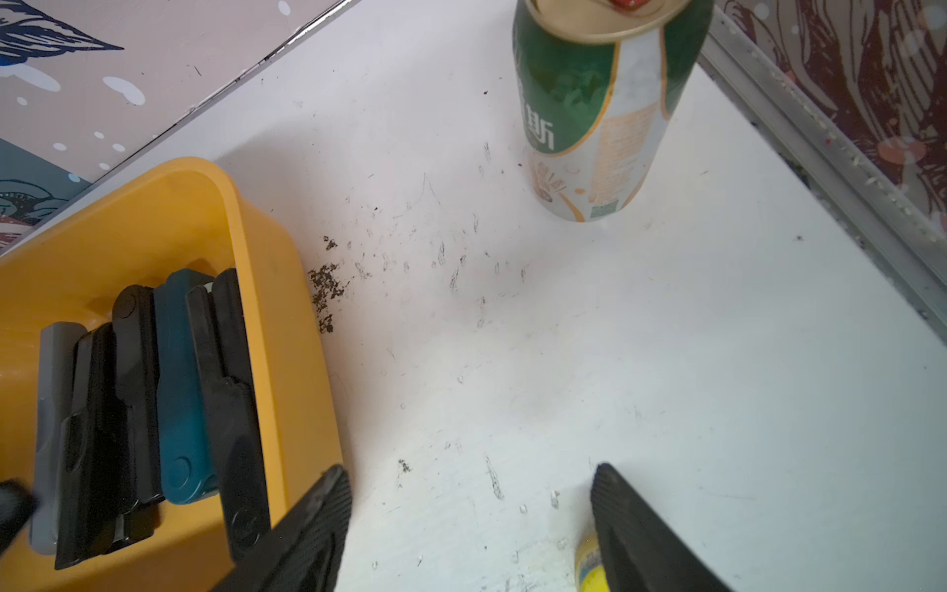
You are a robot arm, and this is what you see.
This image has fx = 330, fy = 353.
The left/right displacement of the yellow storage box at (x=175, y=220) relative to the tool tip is 197 millimetres to the left.
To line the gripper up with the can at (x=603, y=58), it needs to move 38 millimetres to the right.
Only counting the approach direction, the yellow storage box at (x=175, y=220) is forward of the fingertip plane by 151 millimetres.
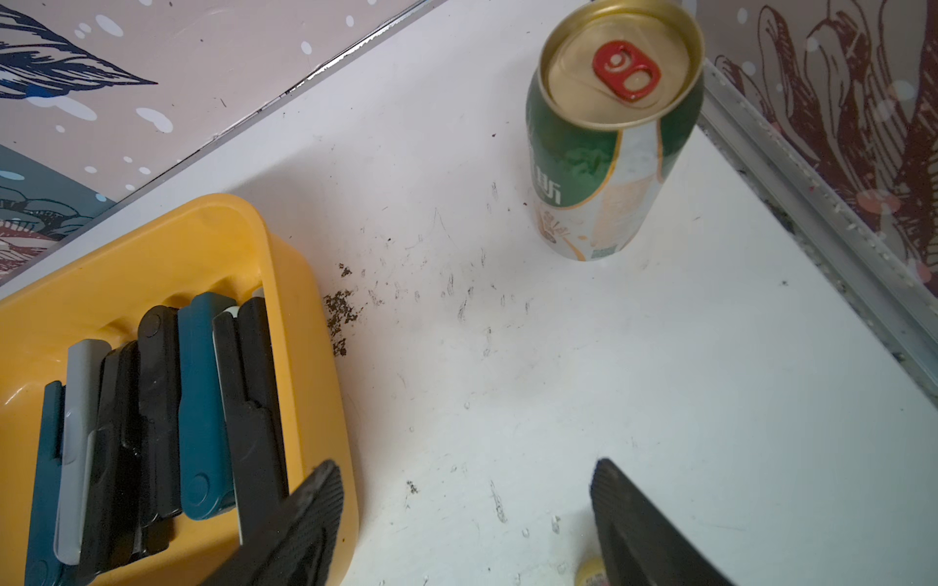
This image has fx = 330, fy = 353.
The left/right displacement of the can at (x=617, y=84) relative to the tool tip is 51 millimetres to the right.
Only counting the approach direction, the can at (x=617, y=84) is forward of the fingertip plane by 69 millimetres.
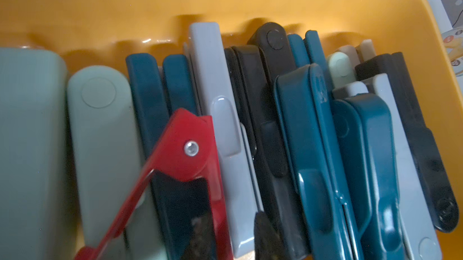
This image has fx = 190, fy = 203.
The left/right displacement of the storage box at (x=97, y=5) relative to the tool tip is 72 millimetres to the left.
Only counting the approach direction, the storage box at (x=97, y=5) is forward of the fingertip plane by 52 millimetres.
